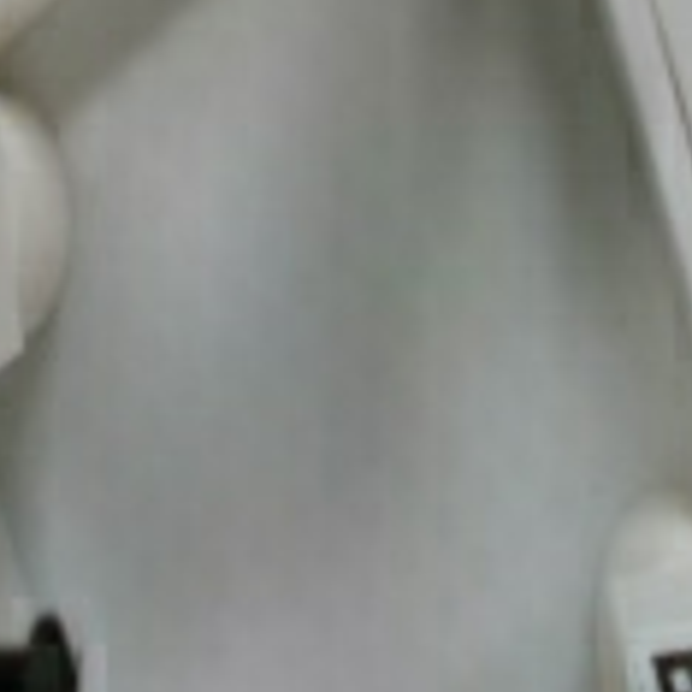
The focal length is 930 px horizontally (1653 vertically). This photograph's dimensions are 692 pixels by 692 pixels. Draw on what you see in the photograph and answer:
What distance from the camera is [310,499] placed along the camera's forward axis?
22.5 cm

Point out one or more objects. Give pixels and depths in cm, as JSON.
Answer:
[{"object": "slab", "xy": [351, 269], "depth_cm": 21.8}]

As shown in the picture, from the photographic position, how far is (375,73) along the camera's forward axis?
212mm

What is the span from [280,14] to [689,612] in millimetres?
113

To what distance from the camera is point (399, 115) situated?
0.698 ft

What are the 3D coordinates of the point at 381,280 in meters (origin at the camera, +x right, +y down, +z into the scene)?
(0.008, -0.009, 0.217)

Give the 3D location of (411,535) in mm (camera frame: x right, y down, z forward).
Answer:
(15, 25, 223)

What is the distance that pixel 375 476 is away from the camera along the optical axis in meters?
0.222

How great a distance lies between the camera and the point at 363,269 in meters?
0.218

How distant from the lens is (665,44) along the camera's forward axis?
177 millimetres

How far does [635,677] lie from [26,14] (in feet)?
0.496

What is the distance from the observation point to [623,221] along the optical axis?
8.18 inches

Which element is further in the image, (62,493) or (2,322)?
(62,493)

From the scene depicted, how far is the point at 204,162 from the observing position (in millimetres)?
219

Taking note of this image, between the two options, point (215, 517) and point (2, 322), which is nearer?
point (2, 322)

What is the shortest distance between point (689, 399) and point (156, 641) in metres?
0.130

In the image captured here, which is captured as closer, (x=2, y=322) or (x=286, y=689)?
(x=2, y=322)

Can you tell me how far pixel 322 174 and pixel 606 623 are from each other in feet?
0.277
